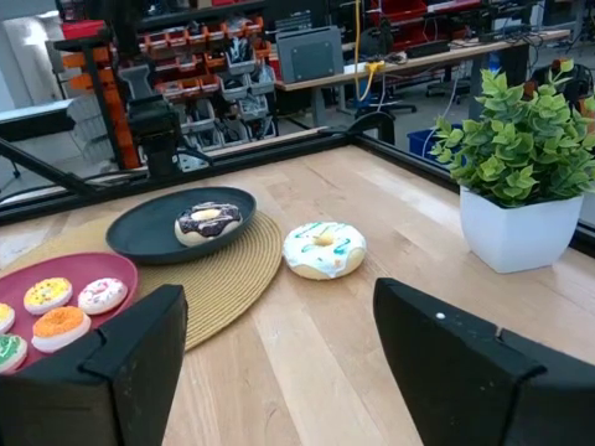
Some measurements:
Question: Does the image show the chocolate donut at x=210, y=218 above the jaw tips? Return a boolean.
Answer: True.

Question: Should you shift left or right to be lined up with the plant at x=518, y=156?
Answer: Right.

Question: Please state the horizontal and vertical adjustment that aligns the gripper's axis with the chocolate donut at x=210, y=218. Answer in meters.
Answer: Left by 0.050 m; down by 0.103 m.

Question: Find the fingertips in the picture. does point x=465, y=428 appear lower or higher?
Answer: Lower.

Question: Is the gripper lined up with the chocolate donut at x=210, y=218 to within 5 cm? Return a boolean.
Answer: False

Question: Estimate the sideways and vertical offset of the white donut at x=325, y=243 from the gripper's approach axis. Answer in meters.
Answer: Right by 0.070 m; down by 0.101 m.

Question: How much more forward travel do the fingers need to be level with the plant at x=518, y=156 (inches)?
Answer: About 8.4 in.

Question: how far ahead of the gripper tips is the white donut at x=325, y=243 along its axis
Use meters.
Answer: About 0.270 m.

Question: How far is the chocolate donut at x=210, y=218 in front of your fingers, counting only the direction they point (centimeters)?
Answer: About 34.6 cm.

